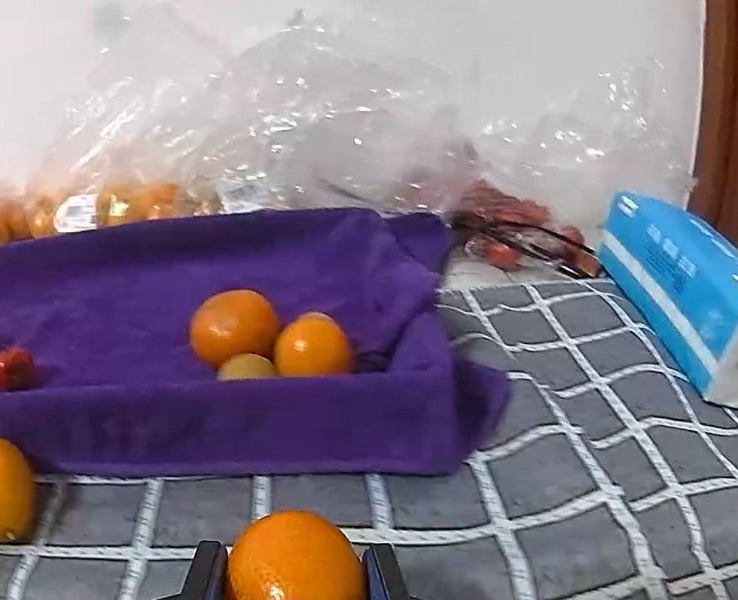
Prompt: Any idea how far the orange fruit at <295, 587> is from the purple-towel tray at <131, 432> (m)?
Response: The distance is about 0.116 m.

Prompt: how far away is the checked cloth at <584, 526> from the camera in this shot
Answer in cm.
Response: 15.8 cm.

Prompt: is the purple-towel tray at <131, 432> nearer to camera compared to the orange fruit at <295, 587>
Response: nope

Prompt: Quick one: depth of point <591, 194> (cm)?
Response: Looks like 44.0 cm.

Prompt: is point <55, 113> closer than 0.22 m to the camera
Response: nope

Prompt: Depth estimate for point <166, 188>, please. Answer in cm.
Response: Approximately 44.1 cm.

